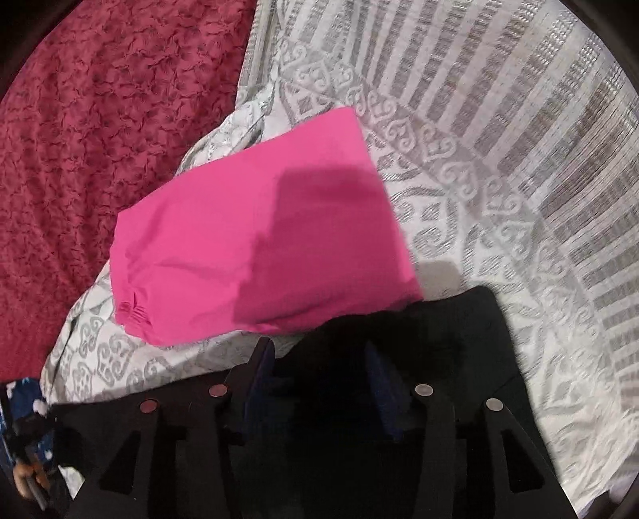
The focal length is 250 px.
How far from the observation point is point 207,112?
7.99 inches

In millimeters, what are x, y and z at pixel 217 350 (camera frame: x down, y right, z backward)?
(66, -93, -205)

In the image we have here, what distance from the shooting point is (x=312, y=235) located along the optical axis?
18.0 cm

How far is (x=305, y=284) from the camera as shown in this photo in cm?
17.3

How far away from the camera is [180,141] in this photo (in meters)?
0.210

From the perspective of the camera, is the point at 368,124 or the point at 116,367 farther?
the point at 116,367

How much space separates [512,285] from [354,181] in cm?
14.6

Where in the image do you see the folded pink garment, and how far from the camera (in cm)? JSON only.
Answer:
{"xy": [259, 248], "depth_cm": 18.6}

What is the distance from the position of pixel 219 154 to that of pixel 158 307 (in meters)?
0.169

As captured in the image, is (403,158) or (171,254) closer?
(403,158)

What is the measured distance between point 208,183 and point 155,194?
0.246 feet

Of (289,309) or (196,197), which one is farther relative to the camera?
(196,197)

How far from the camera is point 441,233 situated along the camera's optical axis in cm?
17.0

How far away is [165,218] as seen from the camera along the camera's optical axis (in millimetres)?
211

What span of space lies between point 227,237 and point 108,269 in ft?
0.735

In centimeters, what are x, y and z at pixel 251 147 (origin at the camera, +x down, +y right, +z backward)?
(-13.1, -6.9, -21.7)

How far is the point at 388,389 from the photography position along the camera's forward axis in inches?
3.09

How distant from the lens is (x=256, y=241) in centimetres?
18.8
